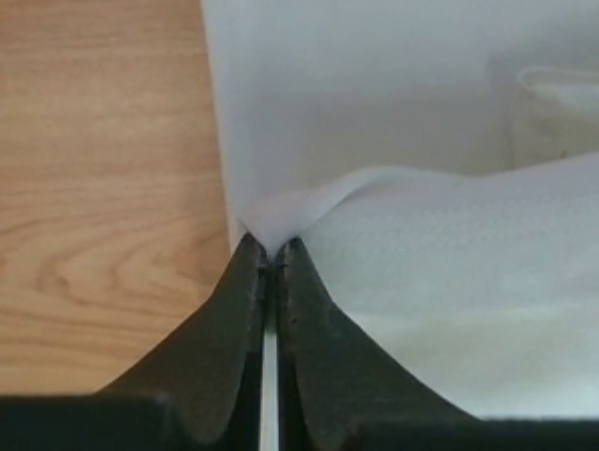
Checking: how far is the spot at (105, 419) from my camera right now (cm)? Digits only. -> 3.4
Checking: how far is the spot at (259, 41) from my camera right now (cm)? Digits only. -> 18.2
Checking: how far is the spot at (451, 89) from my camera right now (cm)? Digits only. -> 18.6
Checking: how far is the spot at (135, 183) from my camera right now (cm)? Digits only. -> 20.2
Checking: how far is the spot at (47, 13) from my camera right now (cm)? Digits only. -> 18.3
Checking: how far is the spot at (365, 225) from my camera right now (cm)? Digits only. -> 16.8
